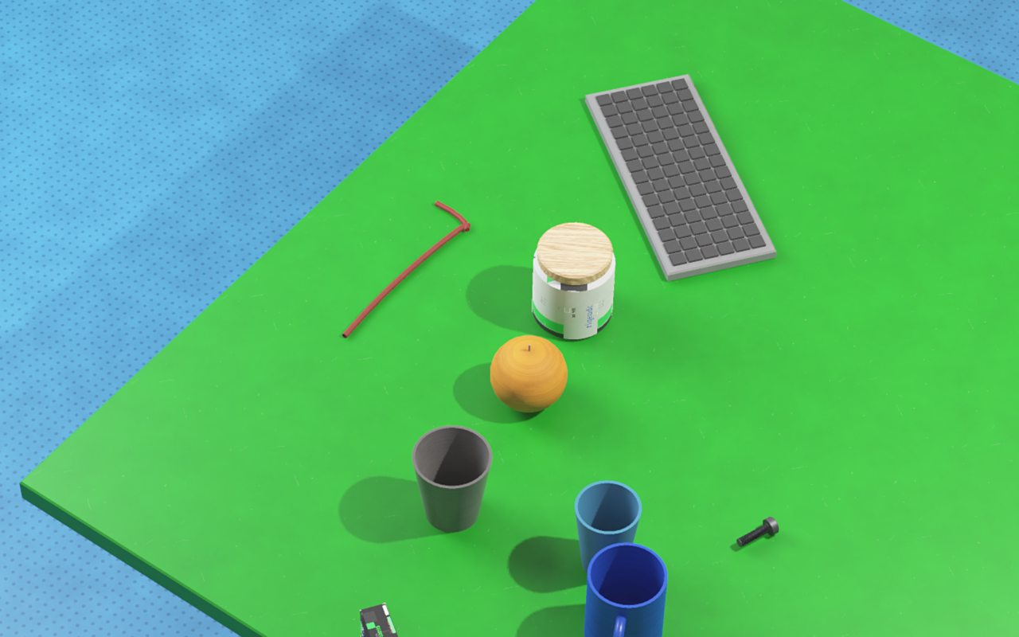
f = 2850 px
Measured point to point, the bolt at pixel x=760, y=531 and the keyboard at pixel x=680, y=177 are 0.51 m apart.
Measured point to point, the cup at pixel x=451, y=475 and point x=281, y=339 are 0.28 m apart.
Measured point to point, point x=1017, y=24 and point x=624, y=470 are 1.63 m apart.
Measured point to point, point x=225, y=556 and point x=624, y=591 are 0.42 m apart.
Measured point to point, point x=565, y=246 and point x=351, y=127 are 1.18 m apart.
The camera sees point x=1017, y=24 at a depth of 4.40 m.
